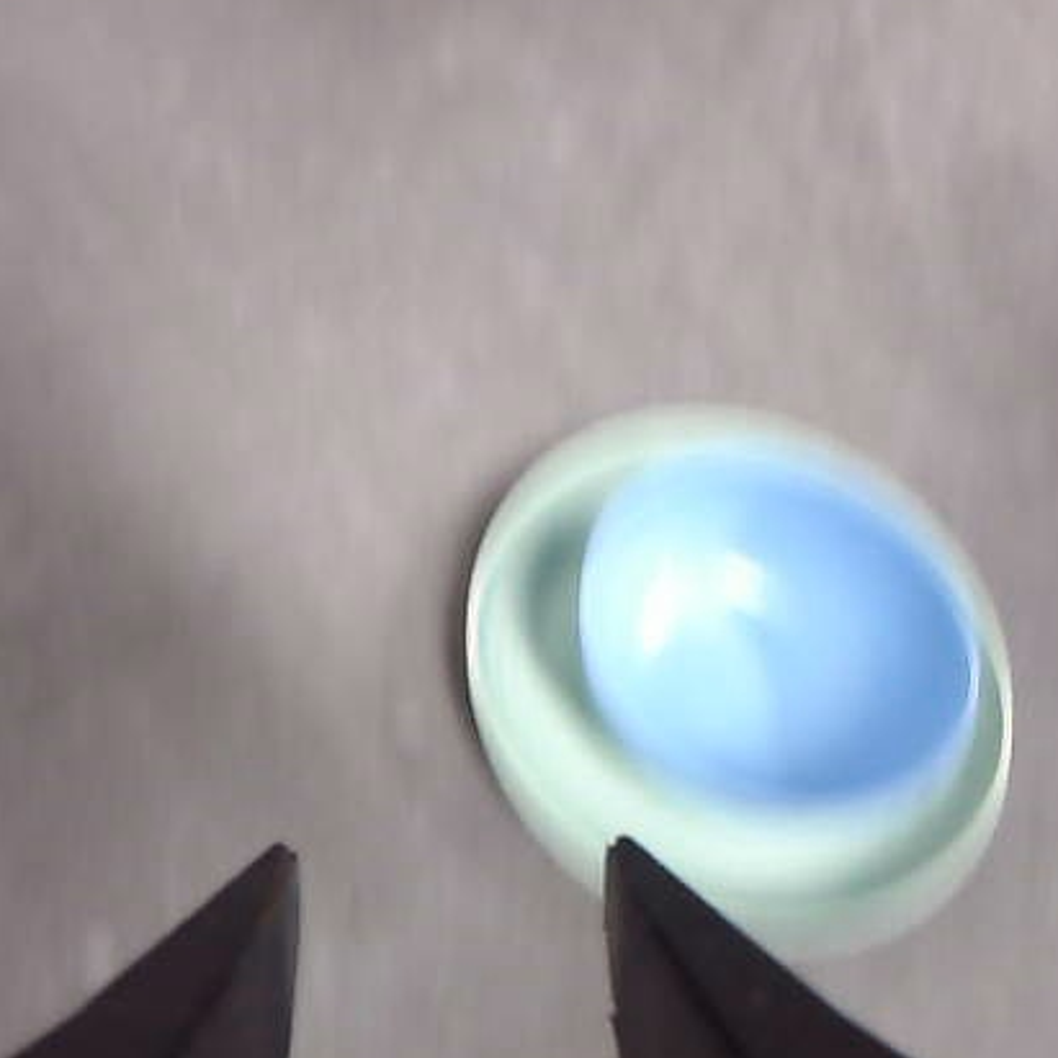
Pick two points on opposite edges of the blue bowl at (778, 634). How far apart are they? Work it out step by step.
True span: about 13.4 cm
Opposite edges: (580, 624), (969, 624)
Span in pixels = 969 - 580 = 389 px
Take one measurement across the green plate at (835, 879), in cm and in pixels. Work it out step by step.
True span: about 21.4 cm
Opposite edges: (473, 583), (1009, 759)
Span in pixels = sqrt((1009 - 473)^2 + (759 - 583)^2) = 564 px
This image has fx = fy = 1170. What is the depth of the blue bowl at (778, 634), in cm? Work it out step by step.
Distance from the camera = focal length * true span / span in pixels = 1170 * 13.4 / 389 = 40.3 cm
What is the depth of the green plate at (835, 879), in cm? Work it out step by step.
Distance from the camera = focal length * true span / span in pixels = 1170 * 21.4 / 564 = 44.4 cm
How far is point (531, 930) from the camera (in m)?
0.39
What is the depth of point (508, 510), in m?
0.43
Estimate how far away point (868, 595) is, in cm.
43.2
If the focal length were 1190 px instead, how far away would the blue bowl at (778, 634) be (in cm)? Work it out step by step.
Distance from the camera = focal length * true span / span in pixels = 1190 * 13.4 / 389 = 41.0 cm
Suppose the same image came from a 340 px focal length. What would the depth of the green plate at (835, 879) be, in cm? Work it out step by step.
Distance from the camera = focal length * true span / span in pixels = 340 * 21.4 / 564 = 12.9 cm
